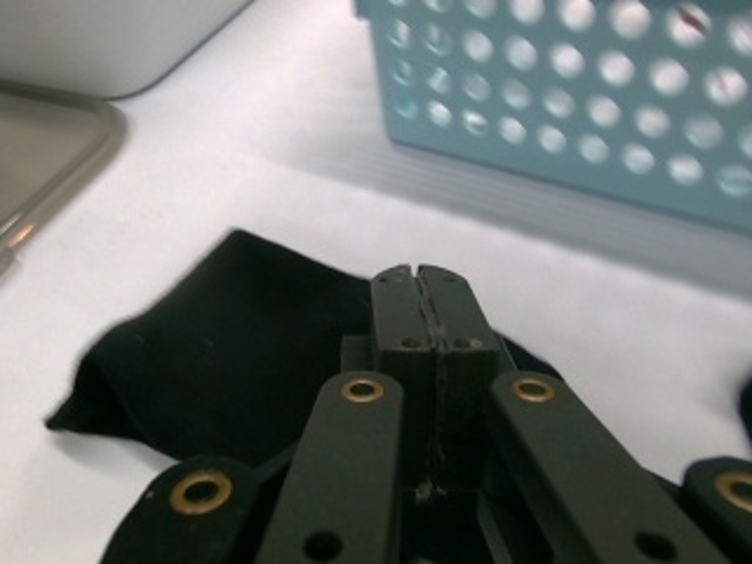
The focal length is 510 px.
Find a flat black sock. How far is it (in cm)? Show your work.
Pixel: (217, 341)
Opposite edges: (155, 450), (289, 249)
Size in pixels = √((289 − 155)² + (450 − 249)²) = 242 px
Actual size ≈ 8.1 cm
Distance from the camera = focal length × actual size ÷ size in pixels = 510 × 8.1 ÷ 242 = 17.1 cm
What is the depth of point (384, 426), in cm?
6.6
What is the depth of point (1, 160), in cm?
25.0
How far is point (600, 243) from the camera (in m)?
0.182
